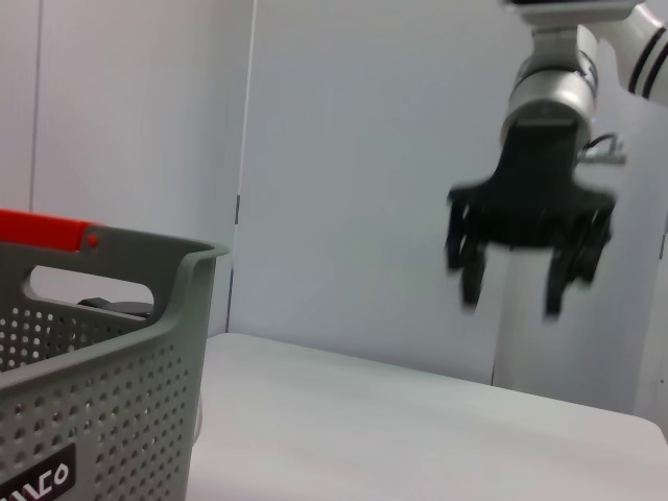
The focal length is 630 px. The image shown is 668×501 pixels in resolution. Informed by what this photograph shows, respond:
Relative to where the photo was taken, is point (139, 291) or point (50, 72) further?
point (139, 291)

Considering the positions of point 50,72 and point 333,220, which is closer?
point 50,72

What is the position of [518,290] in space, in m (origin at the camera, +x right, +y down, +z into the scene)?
(0.262, 0.050, 0.879)

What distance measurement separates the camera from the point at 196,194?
33.01 inches

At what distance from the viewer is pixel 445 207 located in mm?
866

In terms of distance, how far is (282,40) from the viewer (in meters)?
0.905

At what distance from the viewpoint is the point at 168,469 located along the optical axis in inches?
14.96

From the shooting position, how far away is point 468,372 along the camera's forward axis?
880 millimetres

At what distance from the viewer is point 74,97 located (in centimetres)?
60.6

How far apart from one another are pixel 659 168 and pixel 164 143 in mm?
672

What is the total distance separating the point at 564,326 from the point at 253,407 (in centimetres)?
48.6

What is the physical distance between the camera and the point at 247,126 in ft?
3.061

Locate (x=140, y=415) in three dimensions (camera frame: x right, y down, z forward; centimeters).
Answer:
(-9.9, 8.6, 33.9)

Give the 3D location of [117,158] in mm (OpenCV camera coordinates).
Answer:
(-223, -102, 678)

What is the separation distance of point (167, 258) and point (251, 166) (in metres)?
0.518

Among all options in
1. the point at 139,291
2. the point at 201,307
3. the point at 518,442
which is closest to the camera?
the point at 201,307

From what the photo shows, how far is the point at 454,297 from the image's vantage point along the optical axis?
34.46 inches

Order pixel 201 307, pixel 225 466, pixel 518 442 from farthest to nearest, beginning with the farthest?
pixel 518 442, pixel 225 466, pixel 201 307

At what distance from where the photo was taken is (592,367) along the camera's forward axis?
3.077 ft

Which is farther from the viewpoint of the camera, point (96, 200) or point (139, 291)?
point (139, 291)

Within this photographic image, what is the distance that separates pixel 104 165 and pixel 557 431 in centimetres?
56.1

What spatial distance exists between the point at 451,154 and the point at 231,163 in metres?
0.309

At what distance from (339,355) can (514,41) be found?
0.480m
